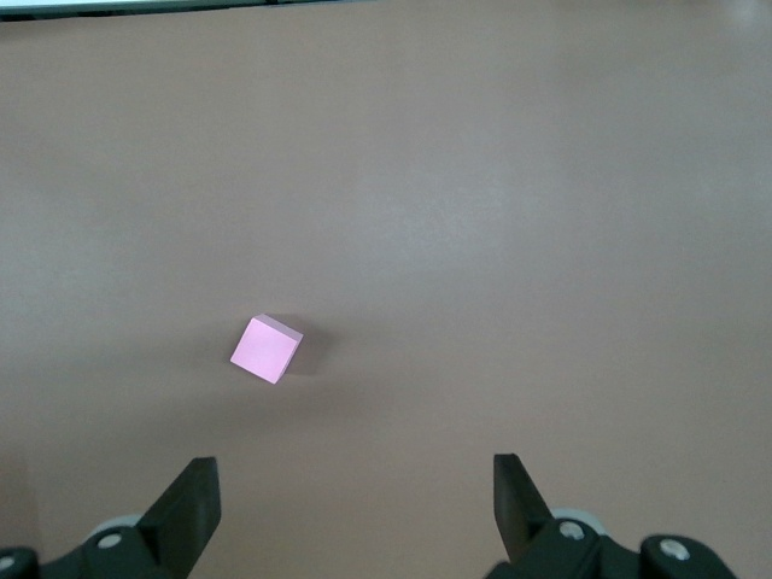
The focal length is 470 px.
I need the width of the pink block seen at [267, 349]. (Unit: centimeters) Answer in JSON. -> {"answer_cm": 6}
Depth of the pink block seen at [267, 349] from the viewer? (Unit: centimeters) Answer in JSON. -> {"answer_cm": 57}
